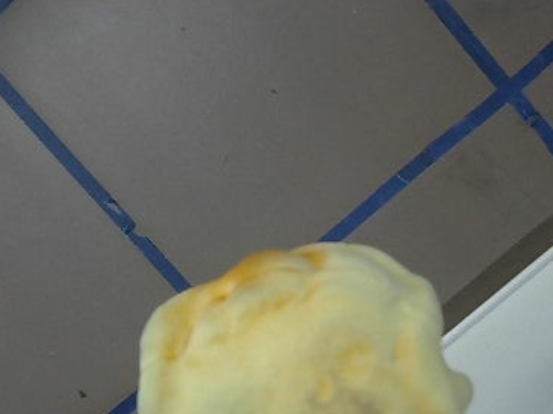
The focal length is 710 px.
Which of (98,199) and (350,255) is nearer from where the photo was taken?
(350,255)

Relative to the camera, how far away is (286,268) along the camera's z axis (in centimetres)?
17.5

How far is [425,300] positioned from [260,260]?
4.3cm

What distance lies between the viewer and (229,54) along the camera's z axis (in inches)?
17.60

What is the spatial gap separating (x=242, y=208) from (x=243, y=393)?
0.298 meters

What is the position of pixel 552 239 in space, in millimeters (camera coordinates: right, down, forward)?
(171, 20, 429)

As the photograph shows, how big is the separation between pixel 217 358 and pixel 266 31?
311 mm

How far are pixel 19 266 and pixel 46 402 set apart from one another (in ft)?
0.309

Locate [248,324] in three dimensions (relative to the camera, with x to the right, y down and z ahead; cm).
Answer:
(-0.7, 2.8, 16.7)

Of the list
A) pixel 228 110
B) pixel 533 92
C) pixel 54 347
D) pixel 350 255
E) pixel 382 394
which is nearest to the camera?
pixel 382 394

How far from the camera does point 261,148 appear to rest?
0.450 metres

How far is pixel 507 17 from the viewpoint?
1.379 feet

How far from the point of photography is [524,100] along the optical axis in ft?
1.390

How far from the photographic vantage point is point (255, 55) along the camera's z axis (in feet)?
1.459

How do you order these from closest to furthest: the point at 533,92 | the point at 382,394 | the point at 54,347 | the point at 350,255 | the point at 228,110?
the point at 382,394 < the point at 350,255 < the point at 533,92 < the point at 228,110 < the point at 54,347

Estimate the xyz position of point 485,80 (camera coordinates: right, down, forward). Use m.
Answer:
(0.126, -0.077, 0.426)

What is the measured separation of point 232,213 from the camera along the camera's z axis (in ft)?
1.500

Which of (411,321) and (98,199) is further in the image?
(98,199)

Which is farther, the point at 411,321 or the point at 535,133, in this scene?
the point at 535,133

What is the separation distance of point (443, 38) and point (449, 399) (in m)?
0.315

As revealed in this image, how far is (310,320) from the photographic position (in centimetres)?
16.3

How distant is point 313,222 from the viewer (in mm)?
450

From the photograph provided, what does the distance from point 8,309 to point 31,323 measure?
0.018 m
